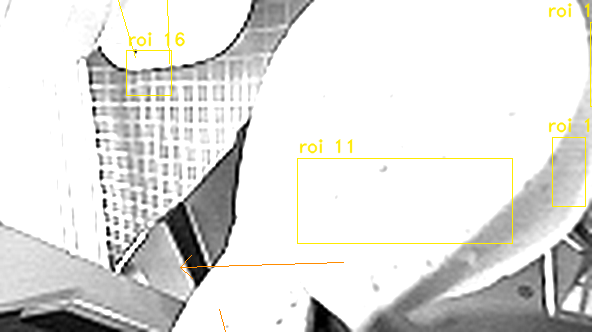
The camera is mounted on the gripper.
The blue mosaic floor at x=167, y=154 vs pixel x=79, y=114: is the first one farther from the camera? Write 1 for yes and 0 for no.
0

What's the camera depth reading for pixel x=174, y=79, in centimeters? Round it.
78 centimeters

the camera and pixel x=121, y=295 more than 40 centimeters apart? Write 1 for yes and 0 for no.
0

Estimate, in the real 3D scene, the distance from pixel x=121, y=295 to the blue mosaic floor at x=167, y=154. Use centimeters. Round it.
65 centimeters

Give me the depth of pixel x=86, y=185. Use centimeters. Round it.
104 centimeters

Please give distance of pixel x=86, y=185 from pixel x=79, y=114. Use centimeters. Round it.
24 centimeters

